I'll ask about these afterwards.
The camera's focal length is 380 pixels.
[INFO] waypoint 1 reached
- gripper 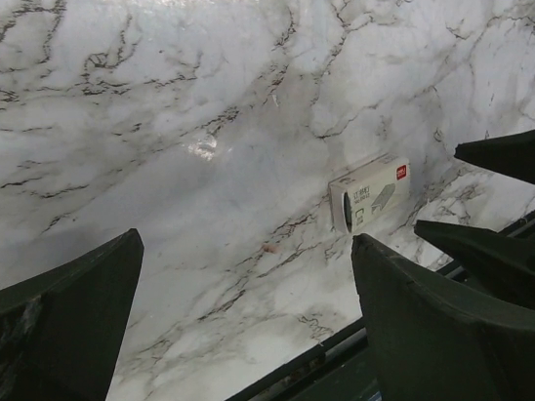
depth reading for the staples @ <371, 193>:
9.0 inches
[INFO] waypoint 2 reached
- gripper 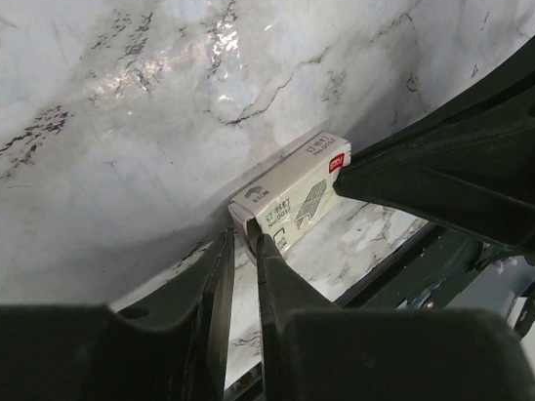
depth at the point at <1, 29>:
3.4 inches
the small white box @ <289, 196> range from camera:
6.0 inches
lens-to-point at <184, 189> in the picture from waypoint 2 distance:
5.4 inches
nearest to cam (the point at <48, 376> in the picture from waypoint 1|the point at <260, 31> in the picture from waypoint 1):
the point at <48, 376> in the picture from waypoint 1
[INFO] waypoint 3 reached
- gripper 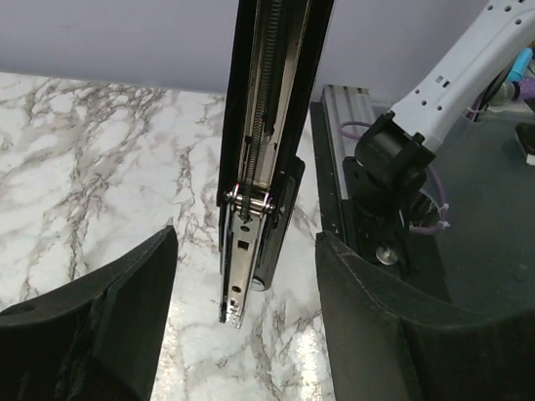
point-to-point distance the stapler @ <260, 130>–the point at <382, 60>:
27.0 inches
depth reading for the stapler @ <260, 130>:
4.6 inches
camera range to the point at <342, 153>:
25.4 inches
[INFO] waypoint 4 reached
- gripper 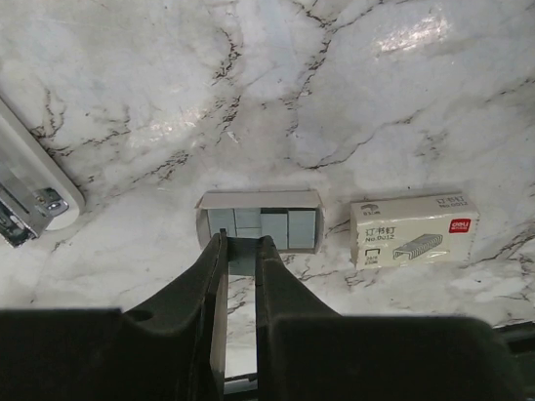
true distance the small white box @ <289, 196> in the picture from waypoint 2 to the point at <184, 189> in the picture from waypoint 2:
1.6 inches
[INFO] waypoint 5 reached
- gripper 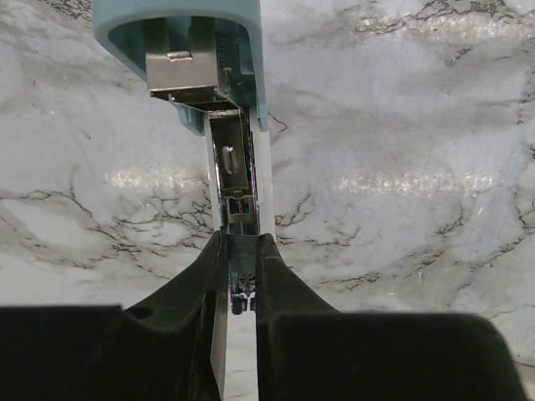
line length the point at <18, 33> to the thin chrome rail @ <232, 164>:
4.5 inches
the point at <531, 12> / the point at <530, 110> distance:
1.7 inches
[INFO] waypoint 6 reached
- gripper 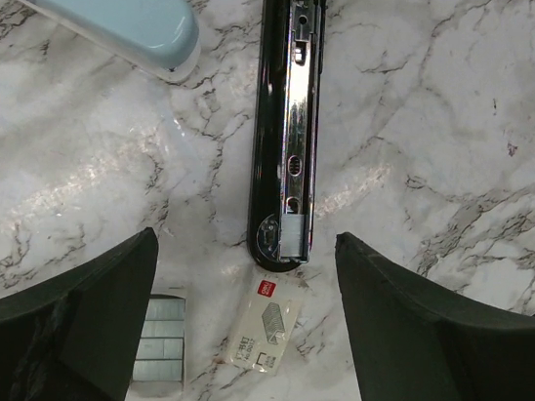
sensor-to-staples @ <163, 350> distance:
8.4 inches
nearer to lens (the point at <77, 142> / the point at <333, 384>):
the point at <77, 142>
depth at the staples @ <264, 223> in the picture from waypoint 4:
7.0 inches
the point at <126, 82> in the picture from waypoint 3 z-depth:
29.4 inches
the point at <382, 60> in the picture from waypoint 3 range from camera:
28.3 inches
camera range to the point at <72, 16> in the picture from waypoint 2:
3.7 inches
